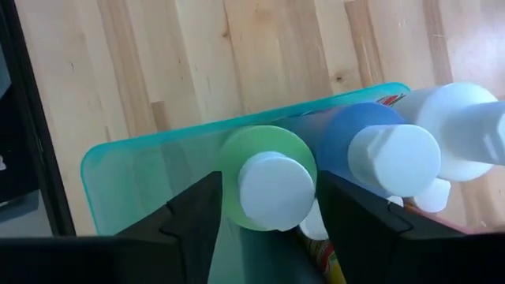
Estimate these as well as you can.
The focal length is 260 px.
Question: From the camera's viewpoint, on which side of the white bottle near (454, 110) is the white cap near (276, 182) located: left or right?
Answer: left

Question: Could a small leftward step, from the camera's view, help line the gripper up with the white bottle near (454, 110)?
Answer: no

